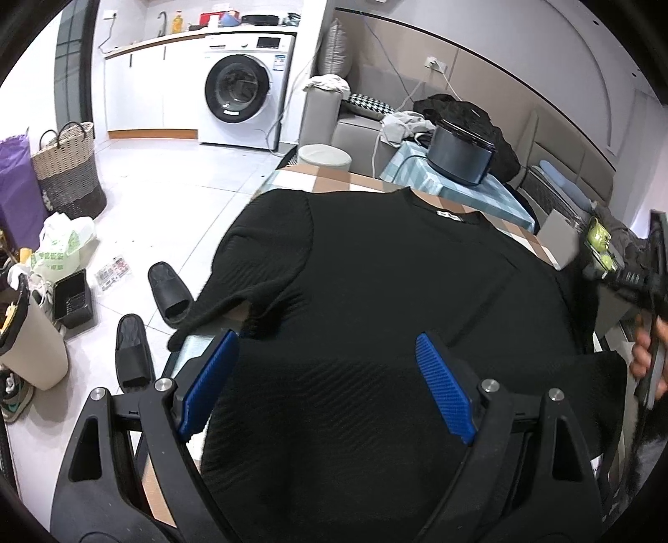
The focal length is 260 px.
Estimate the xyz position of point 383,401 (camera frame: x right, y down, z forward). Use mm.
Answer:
(56, 131, 221)

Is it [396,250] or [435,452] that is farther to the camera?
[396,250]

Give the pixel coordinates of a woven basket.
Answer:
(69, 167)

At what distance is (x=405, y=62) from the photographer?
75.67 inches

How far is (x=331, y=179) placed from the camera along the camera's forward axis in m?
0.614

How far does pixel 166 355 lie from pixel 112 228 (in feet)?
3.291

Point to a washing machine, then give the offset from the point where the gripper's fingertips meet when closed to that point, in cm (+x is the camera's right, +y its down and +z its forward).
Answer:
(246, 92), offset (-63.3, -143.1, 153.8)

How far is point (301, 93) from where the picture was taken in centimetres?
167.4

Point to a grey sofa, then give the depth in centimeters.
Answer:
[359,125], 151.4 centimeters

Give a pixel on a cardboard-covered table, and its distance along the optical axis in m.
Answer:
[334, 182], 0.604 m

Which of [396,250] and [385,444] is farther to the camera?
[396,250]

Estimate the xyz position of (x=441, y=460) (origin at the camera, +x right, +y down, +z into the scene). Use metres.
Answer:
(0.117, 0.196, 0.186)

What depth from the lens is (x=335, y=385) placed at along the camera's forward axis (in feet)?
0.722

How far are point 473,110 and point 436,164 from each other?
1318 mm

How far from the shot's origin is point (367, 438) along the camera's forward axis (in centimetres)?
20.0

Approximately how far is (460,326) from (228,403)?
12.14 inches

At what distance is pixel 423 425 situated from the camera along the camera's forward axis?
21.1cm

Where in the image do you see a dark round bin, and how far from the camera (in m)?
(459, 155), 0.915 m

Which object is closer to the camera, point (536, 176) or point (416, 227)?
point (416, 227)

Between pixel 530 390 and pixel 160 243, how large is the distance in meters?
1.527

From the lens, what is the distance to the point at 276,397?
199 mm

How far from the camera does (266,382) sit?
0.659 feet

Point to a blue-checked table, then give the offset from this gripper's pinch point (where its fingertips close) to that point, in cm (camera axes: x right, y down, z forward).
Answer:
(475, 198), offset (66.8, -33.7, 85.3)
